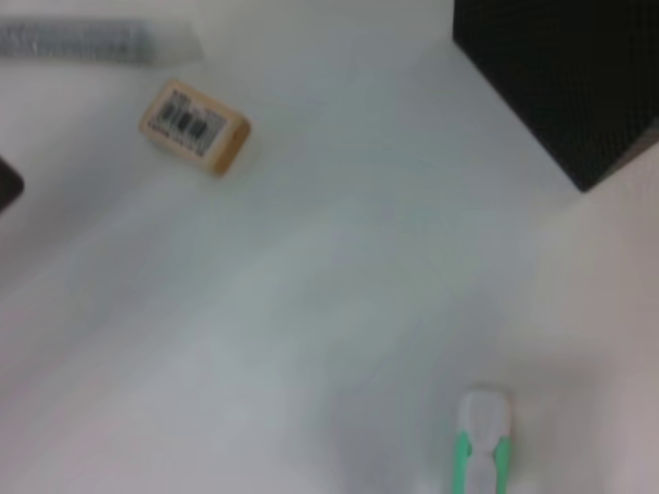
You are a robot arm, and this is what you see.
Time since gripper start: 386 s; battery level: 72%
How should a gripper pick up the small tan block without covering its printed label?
Grip it by its sides

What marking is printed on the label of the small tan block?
The label has a barcode printed on it.

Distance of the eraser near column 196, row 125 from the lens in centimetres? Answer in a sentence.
I'd estimate 21.4 centimetres.

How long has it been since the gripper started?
It has been 386 seconds since the gripper started.

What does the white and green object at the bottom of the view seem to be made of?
It seems to be made of plastic.

